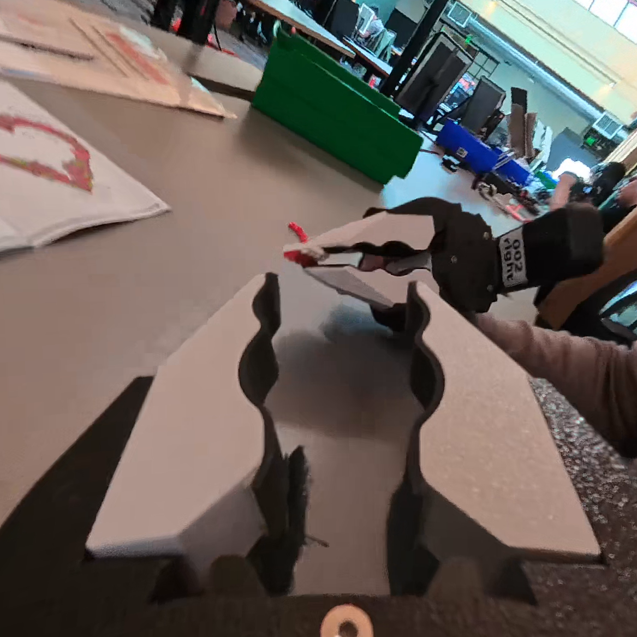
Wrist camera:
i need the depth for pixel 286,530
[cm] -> Approximately 21.1cm.
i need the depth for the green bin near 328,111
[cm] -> Approximately 70.6cm.
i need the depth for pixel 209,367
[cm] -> Approximately 9.7cm.
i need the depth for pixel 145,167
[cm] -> Approximately 39.5cm.
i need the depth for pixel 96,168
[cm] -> Approximately 35.2cm.
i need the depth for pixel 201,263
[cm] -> Approximately 33.6cm.
